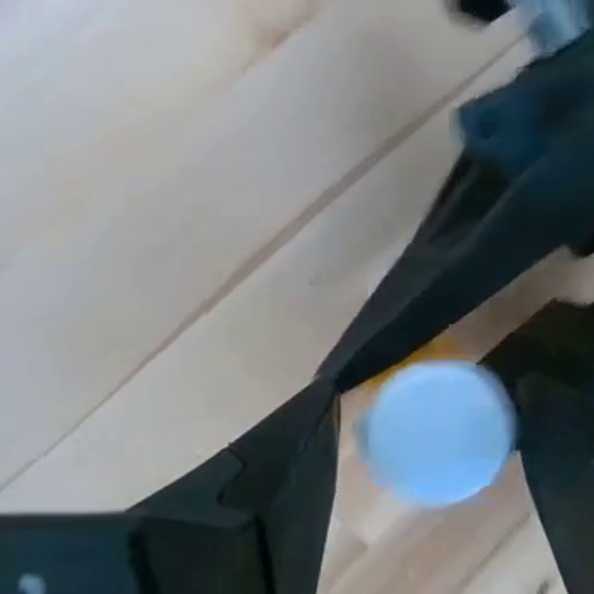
the white cap aperture needed - 25 millimetres
the white cap depth from viewpoint - 94 millimetres
